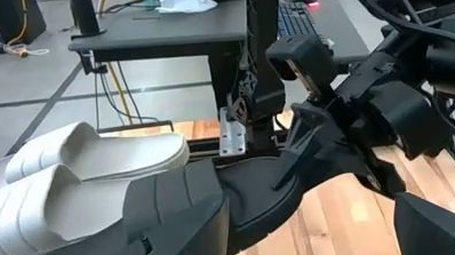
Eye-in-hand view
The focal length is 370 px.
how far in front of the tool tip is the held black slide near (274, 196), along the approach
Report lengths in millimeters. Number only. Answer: 179
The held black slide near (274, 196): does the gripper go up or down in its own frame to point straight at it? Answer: down
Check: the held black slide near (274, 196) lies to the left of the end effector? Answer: yes
